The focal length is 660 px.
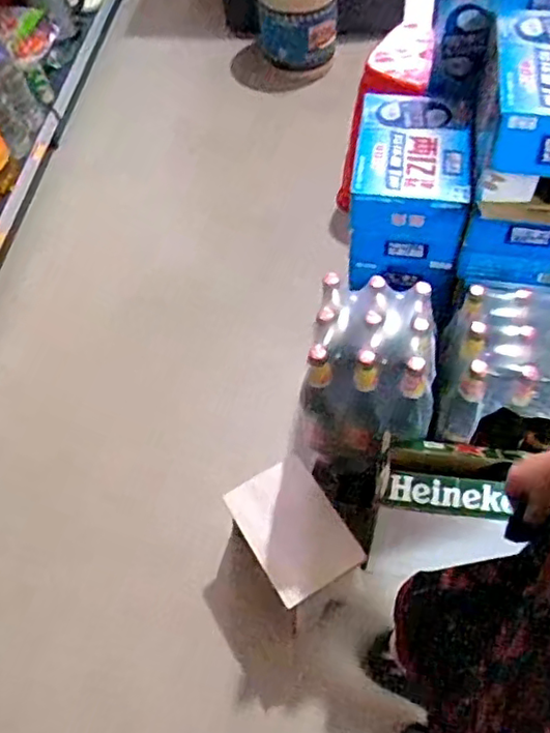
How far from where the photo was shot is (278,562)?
1.18m

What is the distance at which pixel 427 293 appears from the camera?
3.427 feet

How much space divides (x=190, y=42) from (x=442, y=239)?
1887mm

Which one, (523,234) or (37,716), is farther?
(37,716)

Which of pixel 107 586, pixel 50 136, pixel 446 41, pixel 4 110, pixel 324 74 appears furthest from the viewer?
pixel 324 74

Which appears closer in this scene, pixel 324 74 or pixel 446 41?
pixel 446 41

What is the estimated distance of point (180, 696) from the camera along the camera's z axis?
1263 mm

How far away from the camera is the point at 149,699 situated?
1.26m

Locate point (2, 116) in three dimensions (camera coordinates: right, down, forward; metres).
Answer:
(-0.778, -0.716, 1.944)

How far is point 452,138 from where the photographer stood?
1170 millimetres

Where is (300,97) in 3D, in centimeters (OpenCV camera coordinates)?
(9.5, -96.2, 238.1)

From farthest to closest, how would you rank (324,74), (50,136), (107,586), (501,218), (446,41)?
(324,74) → (50,136) → (107,586) → (446,41) → (501,218)

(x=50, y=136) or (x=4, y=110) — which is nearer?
(x=4, y=110)

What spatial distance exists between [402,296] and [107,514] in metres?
0.95

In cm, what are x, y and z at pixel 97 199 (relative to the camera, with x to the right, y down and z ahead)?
(-54.7, -51.9, 208.7)

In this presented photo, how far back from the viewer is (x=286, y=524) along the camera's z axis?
1222 millimetres

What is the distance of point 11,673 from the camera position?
1.25 meters

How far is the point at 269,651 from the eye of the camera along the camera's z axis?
1.29 m

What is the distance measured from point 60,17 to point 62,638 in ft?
6.65

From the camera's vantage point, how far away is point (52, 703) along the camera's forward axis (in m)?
1.25

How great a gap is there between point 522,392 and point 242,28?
206.4cm

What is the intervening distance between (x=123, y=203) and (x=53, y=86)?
482 millimetres

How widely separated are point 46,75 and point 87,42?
419 mm
